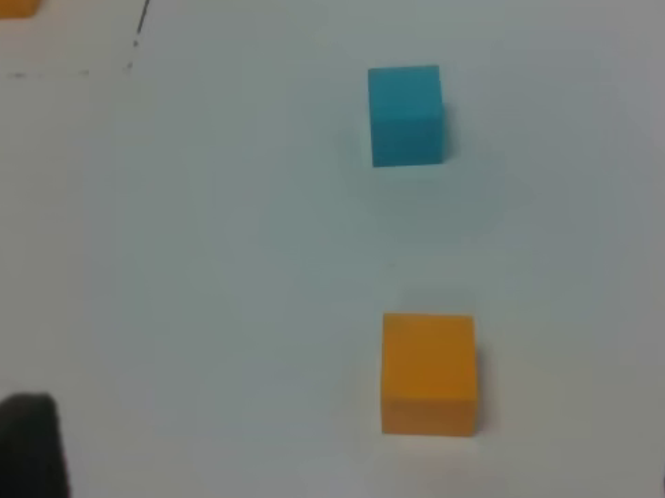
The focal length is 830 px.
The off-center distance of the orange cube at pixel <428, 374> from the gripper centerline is 4.3 cm to the right.
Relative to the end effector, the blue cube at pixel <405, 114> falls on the right.
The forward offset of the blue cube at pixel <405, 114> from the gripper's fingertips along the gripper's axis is 33.0 cm.
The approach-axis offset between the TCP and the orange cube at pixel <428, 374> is 19.4 cm.
